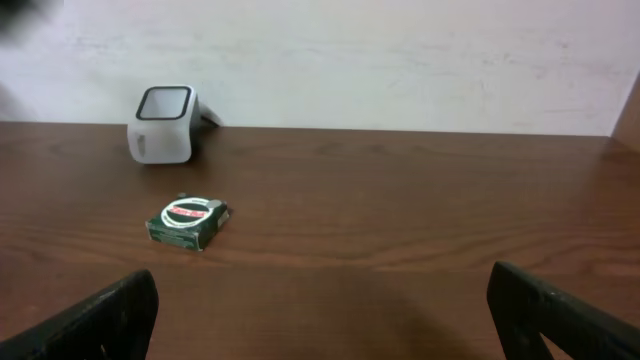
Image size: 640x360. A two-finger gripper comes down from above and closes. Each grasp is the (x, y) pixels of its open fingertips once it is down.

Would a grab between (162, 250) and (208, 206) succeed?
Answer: Yes

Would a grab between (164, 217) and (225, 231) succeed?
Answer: Yes

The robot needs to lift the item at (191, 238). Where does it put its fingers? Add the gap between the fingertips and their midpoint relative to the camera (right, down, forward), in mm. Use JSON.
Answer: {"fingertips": [[159, 249], [236, 212]], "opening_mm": 90, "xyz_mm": [-126, 55, 352]}

